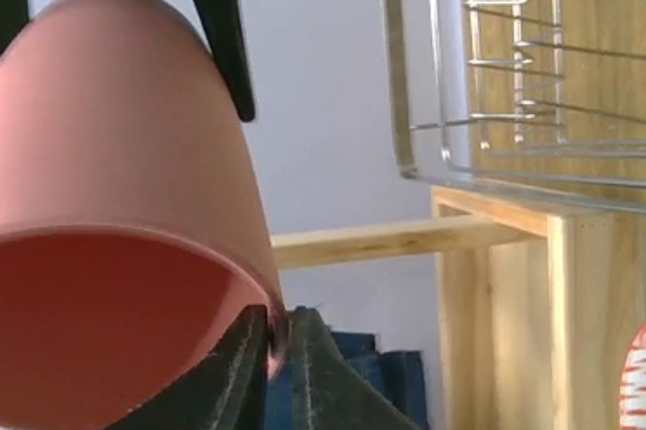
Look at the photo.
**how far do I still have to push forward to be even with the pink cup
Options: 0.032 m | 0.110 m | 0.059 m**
0.032 m

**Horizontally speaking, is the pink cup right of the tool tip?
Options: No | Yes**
No

